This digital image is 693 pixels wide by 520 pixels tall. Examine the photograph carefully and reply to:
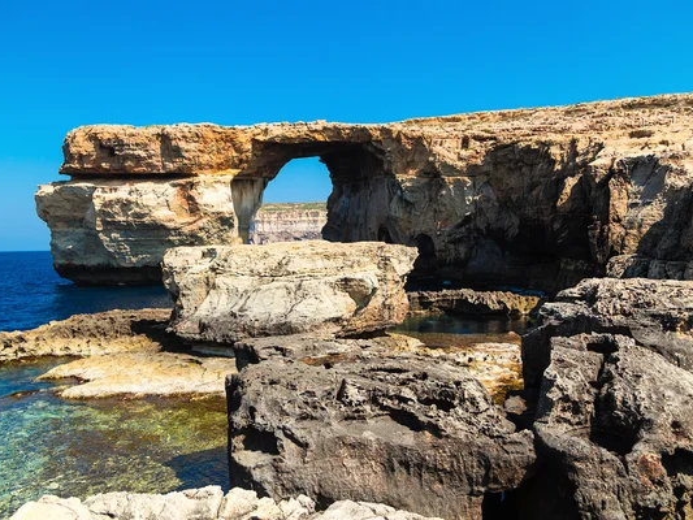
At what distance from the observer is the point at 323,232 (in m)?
51.9

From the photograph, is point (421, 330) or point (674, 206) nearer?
point (674, 206)

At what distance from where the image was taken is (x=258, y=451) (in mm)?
7310

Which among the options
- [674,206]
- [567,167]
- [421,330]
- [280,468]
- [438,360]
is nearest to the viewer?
[280,468]

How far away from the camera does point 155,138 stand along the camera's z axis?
1451 inches

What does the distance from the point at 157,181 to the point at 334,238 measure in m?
17.6

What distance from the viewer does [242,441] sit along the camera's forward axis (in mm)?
7539

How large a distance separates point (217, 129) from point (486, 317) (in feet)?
72.9

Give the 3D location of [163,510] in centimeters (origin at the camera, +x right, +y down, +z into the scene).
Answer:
(-188, 257, 550)

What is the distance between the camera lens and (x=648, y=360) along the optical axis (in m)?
7.62

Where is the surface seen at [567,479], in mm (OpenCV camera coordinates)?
(2564, 2543, 6338)

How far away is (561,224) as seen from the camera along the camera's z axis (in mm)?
30629

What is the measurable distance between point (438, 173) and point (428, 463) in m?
32.5

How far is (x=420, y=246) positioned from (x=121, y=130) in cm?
2292

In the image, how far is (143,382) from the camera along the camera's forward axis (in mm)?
15641

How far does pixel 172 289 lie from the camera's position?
19857 mm

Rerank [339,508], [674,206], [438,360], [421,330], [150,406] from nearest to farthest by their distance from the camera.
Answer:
[339,508] < [438,360] < [150,406] < [674,206] < [421,330]

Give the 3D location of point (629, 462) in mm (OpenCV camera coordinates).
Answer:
(3221, 2299, 6224)

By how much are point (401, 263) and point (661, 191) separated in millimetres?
11488

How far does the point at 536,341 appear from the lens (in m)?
10.7

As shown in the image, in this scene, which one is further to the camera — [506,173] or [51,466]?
[506,173]

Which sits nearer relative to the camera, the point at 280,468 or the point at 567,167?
the point at 280,468

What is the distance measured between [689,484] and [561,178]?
27.7 m
